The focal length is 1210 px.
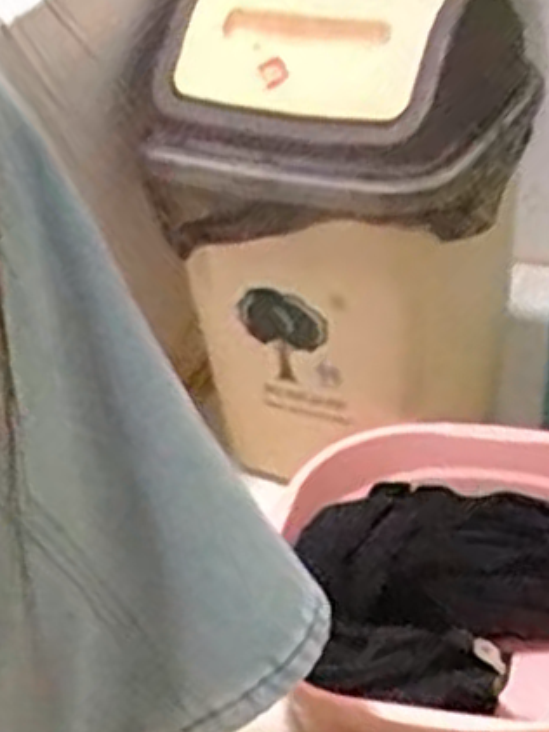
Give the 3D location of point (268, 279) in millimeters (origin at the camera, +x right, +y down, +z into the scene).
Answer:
(-3, -58, 832)

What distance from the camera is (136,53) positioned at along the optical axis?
0.854 metres

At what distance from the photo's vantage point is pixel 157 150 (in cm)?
81.1

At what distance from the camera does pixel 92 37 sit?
0.881 metres

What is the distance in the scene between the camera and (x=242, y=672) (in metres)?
0.541

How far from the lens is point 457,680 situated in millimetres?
643

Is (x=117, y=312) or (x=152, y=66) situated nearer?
(x=117, y=312)

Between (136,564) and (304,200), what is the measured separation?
319 millimetres

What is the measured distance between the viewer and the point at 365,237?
29.71 inches

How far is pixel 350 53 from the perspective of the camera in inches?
29.94

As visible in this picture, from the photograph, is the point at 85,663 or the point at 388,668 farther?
the point at 388,668

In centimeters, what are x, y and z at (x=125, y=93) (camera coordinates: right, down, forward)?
(-9.9, -18.2, 84.8)

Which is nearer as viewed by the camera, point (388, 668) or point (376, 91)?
point (388, 668)

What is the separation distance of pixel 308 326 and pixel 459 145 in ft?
0.512

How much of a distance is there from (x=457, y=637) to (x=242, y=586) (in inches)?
8.01

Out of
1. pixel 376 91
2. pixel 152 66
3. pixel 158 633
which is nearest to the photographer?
pixel 158 633

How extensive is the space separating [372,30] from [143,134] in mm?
167

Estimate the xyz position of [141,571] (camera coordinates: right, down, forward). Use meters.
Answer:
(-0.057, 0.089, 0.520)

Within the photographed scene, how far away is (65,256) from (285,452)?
46.0 centimetres

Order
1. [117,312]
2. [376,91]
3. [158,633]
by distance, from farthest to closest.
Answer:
[376,91], [158,633], [117,312]

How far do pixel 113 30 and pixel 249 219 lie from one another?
0.179 meters

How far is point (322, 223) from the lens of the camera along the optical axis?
0.768 m

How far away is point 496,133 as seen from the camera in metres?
0.798
